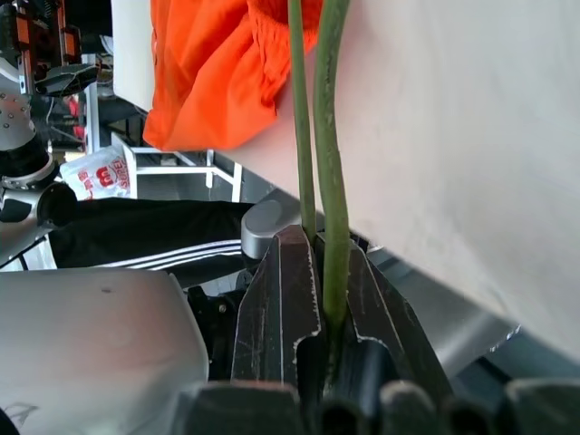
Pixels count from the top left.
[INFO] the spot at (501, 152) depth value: 0.116 m
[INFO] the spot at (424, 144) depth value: 0.140 m
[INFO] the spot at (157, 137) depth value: 0.400 m
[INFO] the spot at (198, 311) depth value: 0.309 m
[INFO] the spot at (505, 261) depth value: 0.118 m
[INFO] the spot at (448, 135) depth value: 0.132 m
